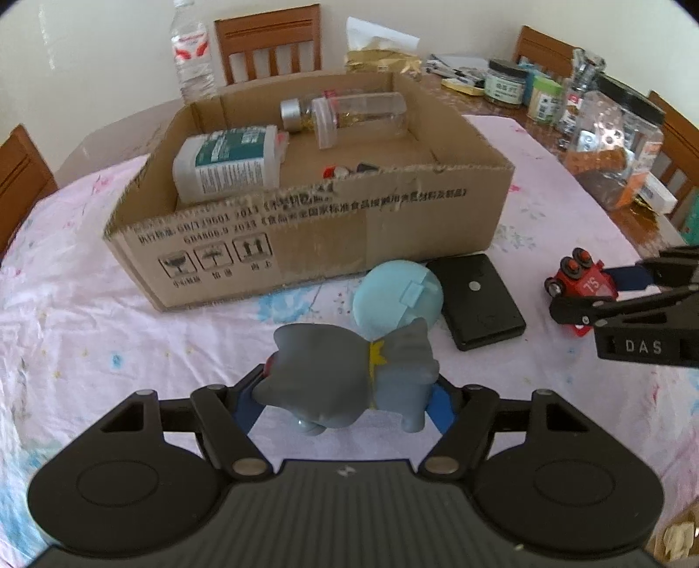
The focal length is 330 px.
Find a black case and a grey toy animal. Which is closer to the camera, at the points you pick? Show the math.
Black case: pixel (481, 314), depth ≈ 18.9 cm
Grey toy animal: pixel (326, 373), depth ≈ 11.9 cm
Compare the depths: 11.9 < 18.9
Closer to the camera: grey toy animal
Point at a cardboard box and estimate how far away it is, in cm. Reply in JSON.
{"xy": [435, 200], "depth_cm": 17.6}
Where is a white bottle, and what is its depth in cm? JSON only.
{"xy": [190, 36], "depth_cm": 32.6}
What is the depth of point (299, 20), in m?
0.850
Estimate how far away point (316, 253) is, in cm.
19.2
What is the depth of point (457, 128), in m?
0.225
